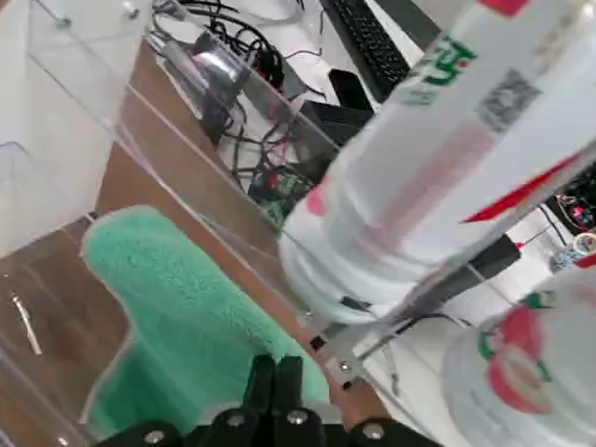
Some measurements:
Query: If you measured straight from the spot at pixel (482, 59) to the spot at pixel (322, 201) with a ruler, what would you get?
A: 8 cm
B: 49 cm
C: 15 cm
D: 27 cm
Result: A
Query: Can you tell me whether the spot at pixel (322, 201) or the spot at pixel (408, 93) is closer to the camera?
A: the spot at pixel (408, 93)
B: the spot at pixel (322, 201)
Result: A
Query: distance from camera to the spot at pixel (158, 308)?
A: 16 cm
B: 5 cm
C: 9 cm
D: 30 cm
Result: A
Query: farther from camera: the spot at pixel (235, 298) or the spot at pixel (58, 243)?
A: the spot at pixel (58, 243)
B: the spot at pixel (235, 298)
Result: A
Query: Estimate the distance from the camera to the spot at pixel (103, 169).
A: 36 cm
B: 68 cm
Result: A
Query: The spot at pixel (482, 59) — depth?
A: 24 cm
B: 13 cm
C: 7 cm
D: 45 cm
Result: B
